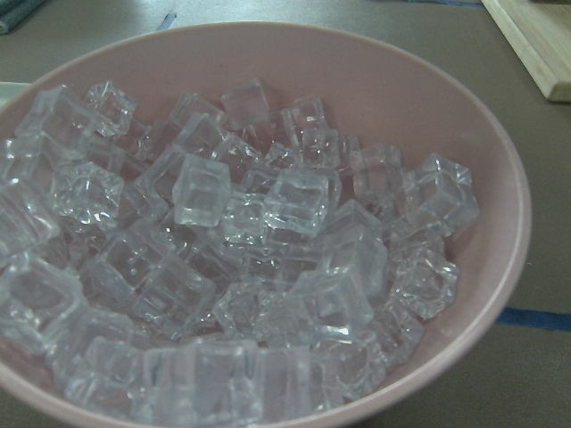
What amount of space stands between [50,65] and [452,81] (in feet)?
1.18

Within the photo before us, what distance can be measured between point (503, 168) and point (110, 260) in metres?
0.16

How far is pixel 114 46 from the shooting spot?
0.666 feet

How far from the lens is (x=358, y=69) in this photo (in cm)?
21.4

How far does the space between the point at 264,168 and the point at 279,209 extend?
35 millimetres

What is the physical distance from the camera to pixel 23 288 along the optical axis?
0.417 ft

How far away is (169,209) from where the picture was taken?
193 millimetres

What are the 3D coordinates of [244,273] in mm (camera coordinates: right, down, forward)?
(-19, 26, 193)

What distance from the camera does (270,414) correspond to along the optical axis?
0.365 feet

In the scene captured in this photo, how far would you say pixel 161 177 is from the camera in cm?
19.6

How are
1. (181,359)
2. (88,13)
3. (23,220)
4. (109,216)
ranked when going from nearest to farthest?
(181,359) < (23,220) < (109,216) < (88,13)

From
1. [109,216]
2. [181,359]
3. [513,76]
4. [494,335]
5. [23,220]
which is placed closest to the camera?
[181,359]

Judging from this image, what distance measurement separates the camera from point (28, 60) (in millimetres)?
386

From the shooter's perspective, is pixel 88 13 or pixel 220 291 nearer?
pixel 220 291

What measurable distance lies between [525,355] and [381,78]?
15.3 centimetres

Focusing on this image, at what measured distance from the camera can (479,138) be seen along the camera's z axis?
17.3 cm

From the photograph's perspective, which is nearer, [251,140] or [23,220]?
[23,220]

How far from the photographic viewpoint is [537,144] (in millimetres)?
305

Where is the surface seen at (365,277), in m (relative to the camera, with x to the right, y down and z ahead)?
(0.031, 0.024, 0.162)

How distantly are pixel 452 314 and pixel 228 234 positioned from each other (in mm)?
100

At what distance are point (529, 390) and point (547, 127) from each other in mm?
215

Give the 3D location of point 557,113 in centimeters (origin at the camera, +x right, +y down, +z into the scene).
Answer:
(21.6, -8.2, 33.0)

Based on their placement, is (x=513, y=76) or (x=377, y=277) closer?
(x=377, y=277)
